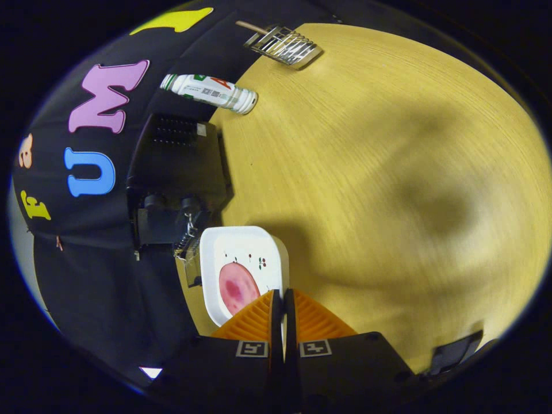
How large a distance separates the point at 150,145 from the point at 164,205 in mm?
135

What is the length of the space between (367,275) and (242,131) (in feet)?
1.165

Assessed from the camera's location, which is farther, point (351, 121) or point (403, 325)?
point (351, 121)

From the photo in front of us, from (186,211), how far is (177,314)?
2.715ft

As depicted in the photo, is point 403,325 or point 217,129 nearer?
point 403,325

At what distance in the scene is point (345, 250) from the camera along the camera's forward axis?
0.574 feet

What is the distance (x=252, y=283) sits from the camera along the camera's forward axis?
0.182m

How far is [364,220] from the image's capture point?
0.160m

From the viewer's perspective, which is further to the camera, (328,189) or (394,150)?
(328,189)

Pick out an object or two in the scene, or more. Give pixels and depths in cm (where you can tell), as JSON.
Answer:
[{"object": "white plate", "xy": [249, 246]}, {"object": "white bottle", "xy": [209, 91], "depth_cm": 26.4}, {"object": "wooden table", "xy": [384, 172], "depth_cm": 14.5}, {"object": "wire rack", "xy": [284, 45]}, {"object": "black toaster oven", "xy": [177, 172], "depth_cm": 28.3}]

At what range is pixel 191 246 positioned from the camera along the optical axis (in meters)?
0.450

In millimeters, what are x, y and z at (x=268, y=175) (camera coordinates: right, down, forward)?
(-11, -54, 275)

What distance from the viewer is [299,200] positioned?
0.227 m

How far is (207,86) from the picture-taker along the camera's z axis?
0.255 m

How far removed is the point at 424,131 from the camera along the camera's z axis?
11.1cm

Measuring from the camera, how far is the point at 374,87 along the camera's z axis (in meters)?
0.142

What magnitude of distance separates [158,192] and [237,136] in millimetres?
208

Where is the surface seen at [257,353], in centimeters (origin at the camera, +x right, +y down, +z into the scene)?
(-0.9, 6.7, 5.3)
